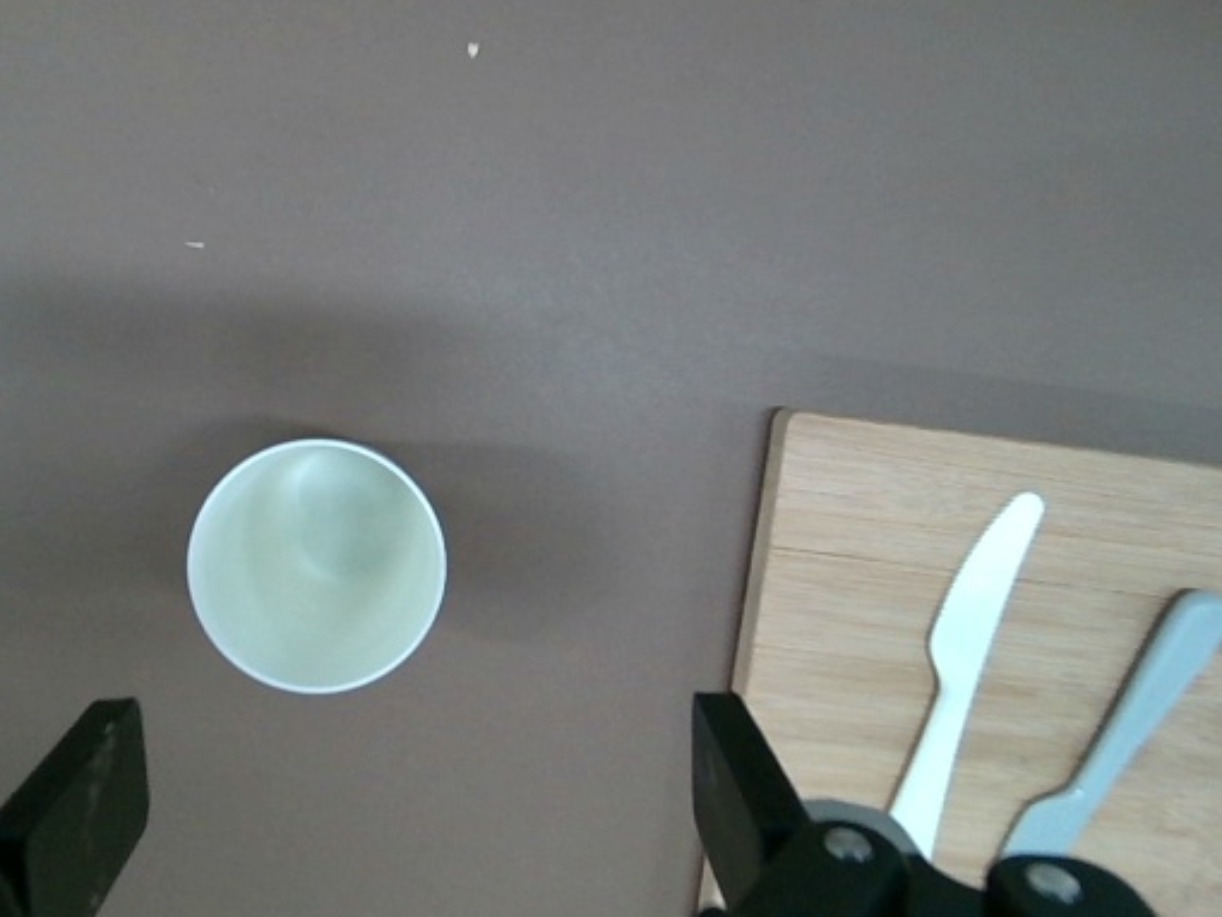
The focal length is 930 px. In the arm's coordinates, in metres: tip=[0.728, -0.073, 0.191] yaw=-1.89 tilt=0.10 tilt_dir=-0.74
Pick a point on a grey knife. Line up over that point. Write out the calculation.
Grey knife: at (1129, 718)
Going straight down, the gripper lands at: (424, 540)
Error right in the image ≈ 0.269 m
Error up in the image ≈ -0.081 m
Image right, in the arm's axes = (cos(yaw), sin(yaw)) = (cos(-1.89), sin(-1.89)) = (-0.314, -0.949)
Image up, in the arm's axes = (-sin(yaw), cos(yaw)) = (0.949, -0.314)
Move = error right × image right + error up × image up = 0.269 × (-0.314, -0.949) + (-0.081) × (0.949, -0.314) = (-0.161, -0.230) m
Target = tip + move = (0.728, -0.073) + (-0.161, -0.230) = (0.567, -0.303) m
Distance to move = √((-0.161)² + (-0.230)²) = 0.281 m
Already lined up (within 0.02 m)? 0.281 ≥ 0.02, so no
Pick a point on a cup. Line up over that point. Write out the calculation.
Cup: at (318, 565)
Going straight down, the gripper lands at: (424, 540)
Error right in the image ≈ -0.041 m
Error up in the image ≈ -0.018 m
Image right, in the arm's axes = (cos(yaw), sin(yaw)) = (cos(-1.89), sin(-1.89)) = (-0.314, -0.949)
Image up, in the arm's axes = (-sin(yaw), cos(yaw)) = (0.949, -0.314)
Move = error right × image right + error up × image up = -0.041 × (-0.314, -0.949) + (-0.018) × (0.949, -0.314) = (-0.004, 0.045) m
Target = tip + move = (0.728, -0.073) + (-0.004, 0.045) = (0.724, -0.028) m
Distance to move = √((-0.004)² + 0.045²) = 0.045 m
Already lined up (within 0.02 m)? 0.045 ≥ 0.02, so no
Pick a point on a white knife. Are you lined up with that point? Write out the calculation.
White knife: at (963, 649)
Going straight down, the gripper lands at: (424, 540)
Error right in the image ≈ 0.204 m
Error up in the image ≈ -0.052 m
Image right, in the arm's axes = (cos(yaw), sin(yaw)) = (cos(-1.89), sin(-1.89)) = (-0.314, -0.949)
Image up, in the arm's axes = (-sin(yaw), cos(yaw)) = (0.949, -0.314)
Move = error right × image right + error up × image up = 0.204 × (-0.314, -0.949) + (-0.052) × (0.949, -0.314) = (-0.113, -0.177) m
Target = tip + move = (0.728, -0.073) + (-0.113, -0.177) = (0.615, -0.250) m
Distance to move = √((-0.113)² + (-0.177)²) = 0.210 m
Lined up (within 0.02 m)? 0.210 ≥ 0.02, so no
